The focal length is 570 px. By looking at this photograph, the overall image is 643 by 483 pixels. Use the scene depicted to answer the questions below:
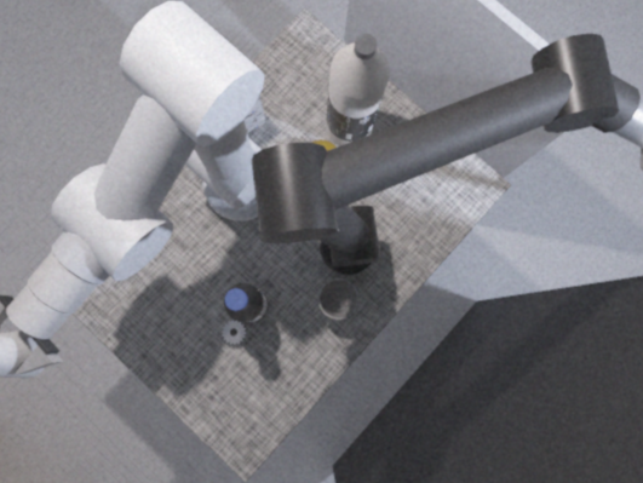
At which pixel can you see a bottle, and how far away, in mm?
(355, 90), 822 mm

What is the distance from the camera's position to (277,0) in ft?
6.900

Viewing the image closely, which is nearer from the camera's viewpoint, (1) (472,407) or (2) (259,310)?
(2) (259,310)

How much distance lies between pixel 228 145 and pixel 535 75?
14.48 inches

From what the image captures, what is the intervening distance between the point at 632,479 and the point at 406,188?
59.2cm

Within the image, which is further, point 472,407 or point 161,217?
point 472,407

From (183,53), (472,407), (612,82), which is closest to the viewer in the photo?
(183,53)

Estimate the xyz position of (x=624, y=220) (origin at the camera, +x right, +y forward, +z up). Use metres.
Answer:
(1.059, 2.011, 0.071)

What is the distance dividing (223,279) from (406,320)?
3.444 feet

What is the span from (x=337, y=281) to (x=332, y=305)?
2.89 inches

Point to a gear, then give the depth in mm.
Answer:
(230, 328), 987 mm

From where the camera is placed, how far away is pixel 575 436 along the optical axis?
0.775 m

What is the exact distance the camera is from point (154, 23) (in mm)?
548

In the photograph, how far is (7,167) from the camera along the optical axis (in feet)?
6.509

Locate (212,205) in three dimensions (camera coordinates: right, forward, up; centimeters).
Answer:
(-19.5, 100.7, 6.5)

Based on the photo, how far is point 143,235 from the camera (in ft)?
2.169

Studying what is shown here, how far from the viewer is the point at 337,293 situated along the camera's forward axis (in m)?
1.018

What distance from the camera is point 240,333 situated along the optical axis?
0.986m

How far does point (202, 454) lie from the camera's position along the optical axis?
185.6cm
